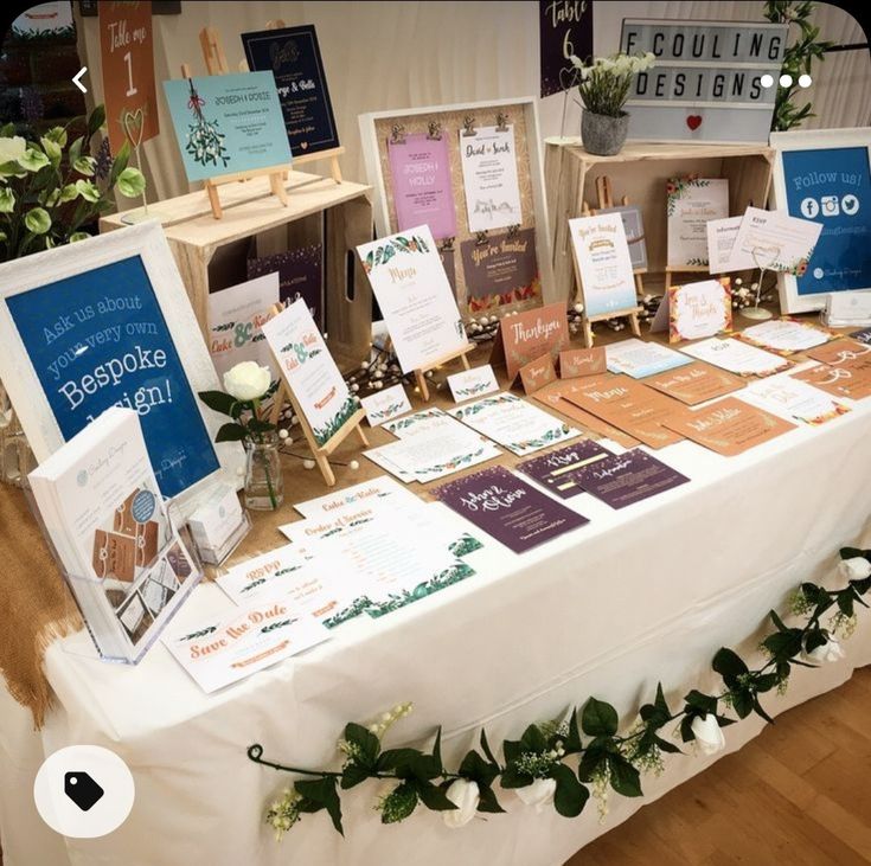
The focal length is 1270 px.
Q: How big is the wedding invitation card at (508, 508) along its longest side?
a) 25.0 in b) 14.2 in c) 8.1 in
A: c)
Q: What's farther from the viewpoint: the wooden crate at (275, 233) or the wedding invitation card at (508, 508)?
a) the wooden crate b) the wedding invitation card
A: a)
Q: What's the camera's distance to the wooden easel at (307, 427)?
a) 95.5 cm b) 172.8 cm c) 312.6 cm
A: b)
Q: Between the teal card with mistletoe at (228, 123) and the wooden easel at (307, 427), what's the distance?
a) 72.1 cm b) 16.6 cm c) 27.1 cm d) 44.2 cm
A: d)
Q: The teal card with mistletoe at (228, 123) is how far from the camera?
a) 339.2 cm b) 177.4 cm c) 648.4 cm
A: b)
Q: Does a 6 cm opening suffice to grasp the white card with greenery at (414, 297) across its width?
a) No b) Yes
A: a)
